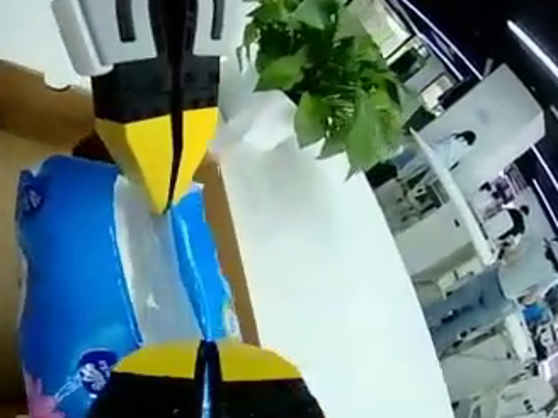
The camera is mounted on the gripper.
Looking at the spot at pixel [312, 381] and the spot at pixel [501, 36], what sits nearer the lens is the spot at pixel [312, 381].
The spot at pixel [383, 237] is more remote from the camera than the spot at pixel [370, 357] by 36.0 cm.
The camera sees the spot at pixel [432, 184] at a depth of 377.6 cm.
The spot at pixel [312, 381] lies at a distance from the spot at pixel [432, 184] of about 375.8 cm.
By my estimate, the spot at pixel [72, 48] is 9.1 cm from the camera.
